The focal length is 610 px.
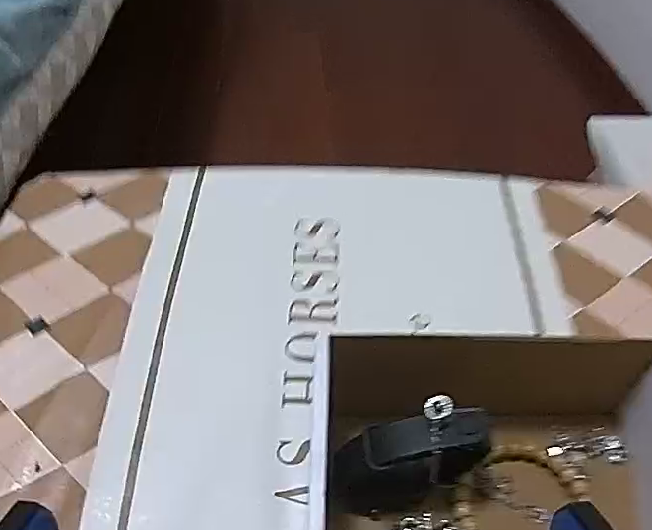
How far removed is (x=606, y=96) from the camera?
1.42 meters

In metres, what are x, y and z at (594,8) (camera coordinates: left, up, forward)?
(-0.730, 0.715, 1.435)

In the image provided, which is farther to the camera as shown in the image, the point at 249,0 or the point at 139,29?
the point at 249,0

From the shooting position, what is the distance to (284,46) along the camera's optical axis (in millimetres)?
1528

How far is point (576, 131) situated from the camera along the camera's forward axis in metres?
1.32

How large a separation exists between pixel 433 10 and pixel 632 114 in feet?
2.31

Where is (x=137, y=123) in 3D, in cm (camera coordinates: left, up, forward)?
(41.5, 32.2, 128.3)

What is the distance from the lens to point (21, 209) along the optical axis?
1.390ft

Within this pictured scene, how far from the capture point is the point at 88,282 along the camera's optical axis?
375 millimetres

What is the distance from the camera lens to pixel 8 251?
392 mm

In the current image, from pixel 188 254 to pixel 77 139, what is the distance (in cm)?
101.2

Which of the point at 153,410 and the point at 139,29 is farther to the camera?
the point at 139,29

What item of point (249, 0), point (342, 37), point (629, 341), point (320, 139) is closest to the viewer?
point (629, 341)

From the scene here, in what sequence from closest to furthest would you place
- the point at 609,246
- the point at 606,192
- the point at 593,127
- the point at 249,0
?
the point at 609,246 < the point at 606,192 < the point at 593,127 < the point at 249,0

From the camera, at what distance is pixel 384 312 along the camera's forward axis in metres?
0.36

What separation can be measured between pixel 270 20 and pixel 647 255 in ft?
4.82

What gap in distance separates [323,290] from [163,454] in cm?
14.1

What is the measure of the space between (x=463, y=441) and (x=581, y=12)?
164.9 cm

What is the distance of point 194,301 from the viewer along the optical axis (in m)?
0.37

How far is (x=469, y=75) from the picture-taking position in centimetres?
145.1

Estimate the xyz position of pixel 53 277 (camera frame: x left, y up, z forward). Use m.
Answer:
(0.181, -0.005, 0.377)

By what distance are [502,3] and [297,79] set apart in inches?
34.27

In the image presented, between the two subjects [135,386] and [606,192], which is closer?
[135,386]
